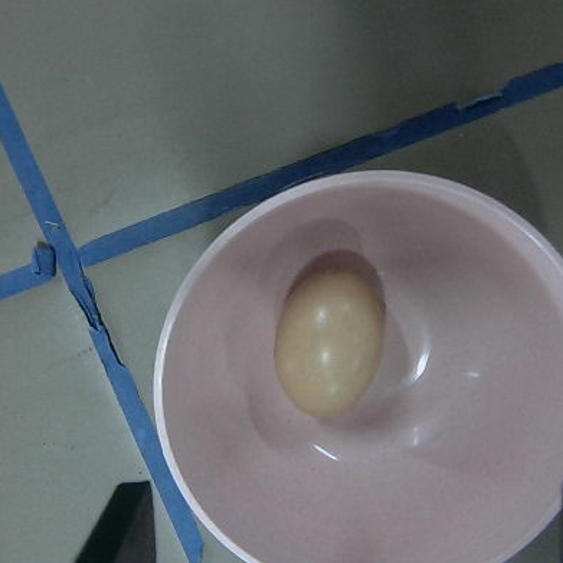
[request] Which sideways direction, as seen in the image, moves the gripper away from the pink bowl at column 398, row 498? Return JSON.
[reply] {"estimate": "left"}
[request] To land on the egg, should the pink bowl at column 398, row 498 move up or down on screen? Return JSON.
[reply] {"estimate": "up"}
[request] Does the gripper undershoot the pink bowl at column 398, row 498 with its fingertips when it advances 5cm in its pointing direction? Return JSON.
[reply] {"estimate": true}
